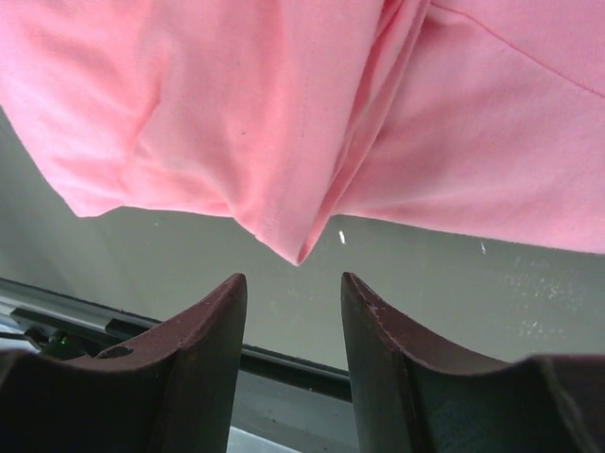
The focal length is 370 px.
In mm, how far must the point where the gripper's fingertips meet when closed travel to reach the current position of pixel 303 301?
75

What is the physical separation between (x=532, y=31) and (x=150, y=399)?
0.382ft

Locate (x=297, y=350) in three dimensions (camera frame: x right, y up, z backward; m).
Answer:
(-0.004, -0.084, -0.258)

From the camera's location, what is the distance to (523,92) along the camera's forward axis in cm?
10.1

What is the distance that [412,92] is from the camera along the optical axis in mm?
114

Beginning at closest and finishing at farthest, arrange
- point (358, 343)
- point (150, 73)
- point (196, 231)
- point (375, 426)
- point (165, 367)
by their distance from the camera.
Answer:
point (165, 367)
point (375, 426)
point (358, 343)
point (150, 73)
point (196, 231)

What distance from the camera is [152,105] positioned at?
0.469 feet

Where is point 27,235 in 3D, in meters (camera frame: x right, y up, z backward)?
(-0.228, -0.005, -0.304)

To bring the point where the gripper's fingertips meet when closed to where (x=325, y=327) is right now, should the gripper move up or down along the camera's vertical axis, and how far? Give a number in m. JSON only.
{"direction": "down", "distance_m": 0.040}

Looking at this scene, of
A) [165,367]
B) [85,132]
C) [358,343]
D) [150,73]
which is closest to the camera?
[165,367]

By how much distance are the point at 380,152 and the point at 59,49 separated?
12.7 centimetres

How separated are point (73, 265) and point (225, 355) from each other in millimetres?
266

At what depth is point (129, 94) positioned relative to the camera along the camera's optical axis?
144mm

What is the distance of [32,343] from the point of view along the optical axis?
436 mm

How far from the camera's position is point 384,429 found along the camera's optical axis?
3.01 inches

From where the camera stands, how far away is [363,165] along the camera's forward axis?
0.130 metres

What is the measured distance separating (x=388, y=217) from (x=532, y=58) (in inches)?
2.71

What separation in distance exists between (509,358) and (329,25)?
0.180 meters

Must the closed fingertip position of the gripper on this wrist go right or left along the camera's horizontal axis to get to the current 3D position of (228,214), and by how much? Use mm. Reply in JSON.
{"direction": "left", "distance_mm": 31}

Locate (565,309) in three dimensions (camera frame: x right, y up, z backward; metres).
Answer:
(0.113, -0.034, -0.158)

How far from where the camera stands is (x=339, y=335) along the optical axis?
0.229m

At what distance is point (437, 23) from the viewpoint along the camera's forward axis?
3.88 inches

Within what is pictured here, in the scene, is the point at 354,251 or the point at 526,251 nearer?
the point at 526,251

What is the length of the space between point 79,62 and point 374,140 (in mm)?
116

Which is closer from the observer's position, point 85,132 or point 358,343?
point 358,343

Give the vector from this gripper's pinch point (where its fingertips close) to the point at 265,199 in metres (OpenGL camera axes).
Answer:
(-0.012, 0.033, -0.003)
